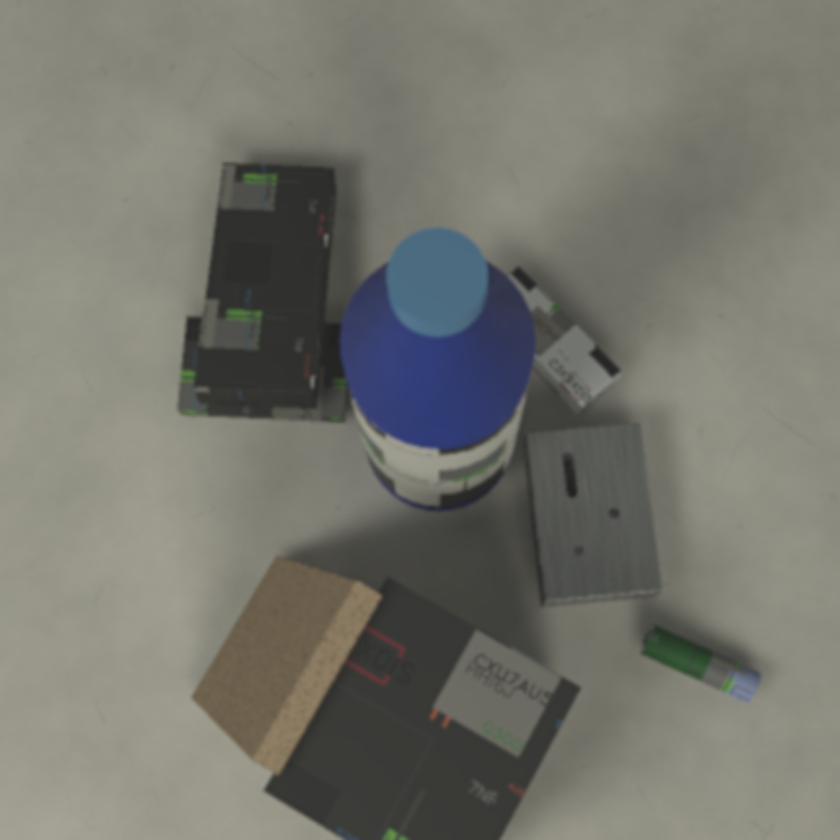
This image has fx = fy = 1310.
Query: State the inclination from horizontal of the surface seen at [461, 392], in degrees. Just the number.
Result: 64
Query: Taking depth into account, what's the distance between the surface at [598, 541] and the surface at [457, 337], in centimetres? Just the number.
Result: 18.2
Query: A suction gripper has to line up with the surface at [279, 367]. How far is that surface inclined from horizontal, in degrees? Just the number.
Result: 8
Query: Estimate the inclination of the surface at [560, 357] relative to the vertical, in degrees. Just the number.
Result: 90
